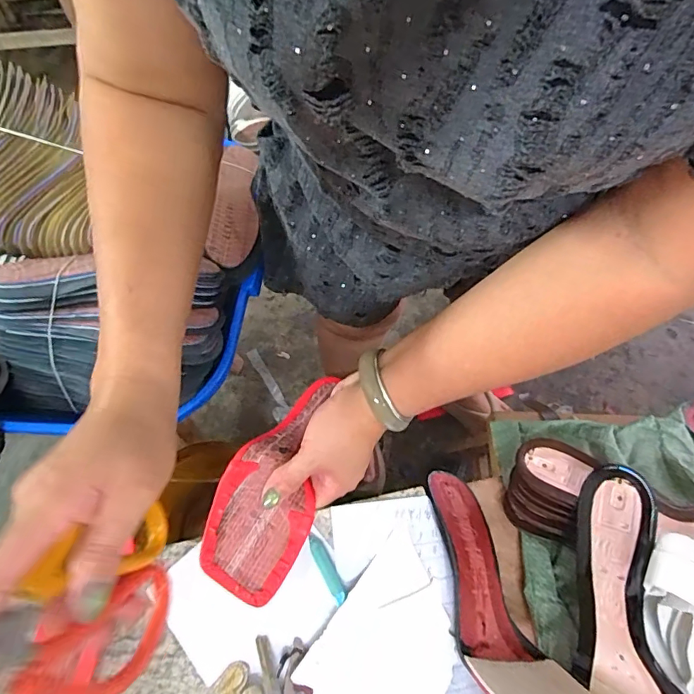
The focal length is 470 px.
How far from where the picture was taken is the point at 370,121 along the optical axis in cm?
21.8

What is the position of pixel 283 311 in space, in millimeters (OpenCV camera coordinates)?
(-182, -103, 1348)

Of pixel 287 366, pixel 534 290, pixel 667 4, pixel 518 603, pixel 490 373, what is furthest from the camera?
pixel 287 366

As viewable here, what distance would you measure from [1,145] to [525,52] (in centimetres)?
59.3

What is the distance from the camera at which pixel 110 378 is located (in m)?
0.279

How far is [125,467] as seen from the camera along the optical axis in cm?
24.2

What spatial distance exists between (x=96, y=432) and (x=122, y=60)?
0.215 meters

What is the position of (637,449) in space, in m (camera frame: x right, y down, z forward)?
(0.293, 0.103, 0.475)

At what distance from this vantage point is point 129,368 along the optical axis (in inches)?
10.82

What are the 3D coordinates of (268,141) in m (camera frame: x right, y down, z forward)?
(-0.081, -0.214, 0.481)

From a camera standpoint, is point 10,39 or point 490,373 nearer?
point 490,373

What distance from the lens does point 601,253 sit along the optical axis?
0.885ft

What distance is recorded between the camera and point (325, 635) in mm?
356

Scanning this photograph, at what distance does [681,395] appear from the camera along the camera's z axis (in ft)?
4.221

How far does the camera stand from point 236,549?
0.385 m

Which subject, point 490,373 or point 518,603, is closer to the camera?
point 490,373

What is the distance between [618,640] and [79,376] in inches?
22.77

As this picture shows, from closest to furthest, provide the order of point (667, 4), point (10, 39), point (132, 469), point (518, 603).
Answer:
point (667, 4) < point (132, 469) < point (518, 603) < point (10, 39)

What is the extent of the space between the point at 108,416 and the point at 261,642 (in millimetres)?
225

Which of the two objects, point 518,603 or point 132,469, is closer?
point 132,469

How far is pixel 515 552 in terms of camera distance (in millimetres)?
445

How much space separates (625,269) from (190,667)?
40.5 centimetres

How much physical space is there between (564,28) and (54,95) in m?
0.639
